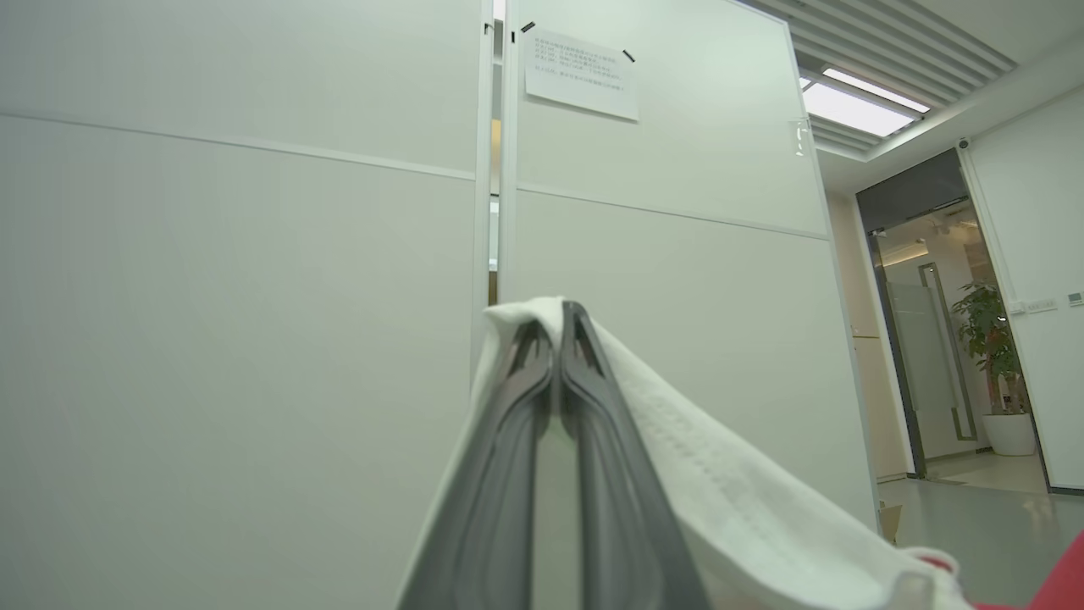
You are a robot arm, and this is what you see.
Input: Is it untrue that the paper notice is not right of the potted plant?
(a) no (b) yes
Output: a
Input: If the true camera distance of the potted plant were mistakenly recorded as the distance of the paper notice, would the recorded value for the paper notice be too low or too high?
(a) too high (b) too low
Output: a
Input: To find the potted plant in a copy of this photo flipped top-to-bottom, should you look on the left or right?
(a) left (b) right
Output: b
